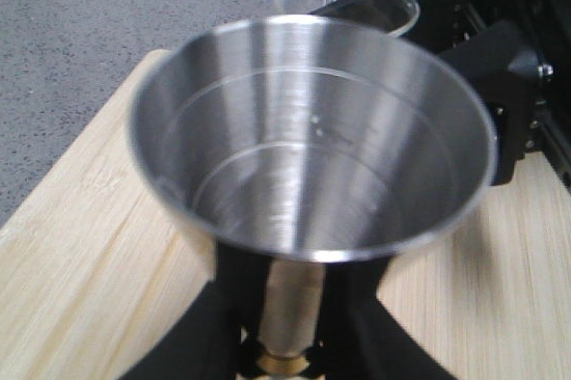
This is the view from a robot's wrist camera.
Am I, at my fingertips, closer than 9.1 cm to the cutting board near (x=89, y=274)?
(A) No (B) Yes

A

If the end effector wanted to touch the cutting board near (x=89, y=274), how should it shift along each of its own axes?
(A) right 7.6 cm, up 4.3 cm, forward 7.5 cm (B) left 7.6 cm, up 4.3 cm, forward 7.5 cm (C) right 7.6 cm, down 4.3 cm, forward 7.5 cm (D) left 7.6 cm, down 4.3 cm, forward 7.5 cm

D

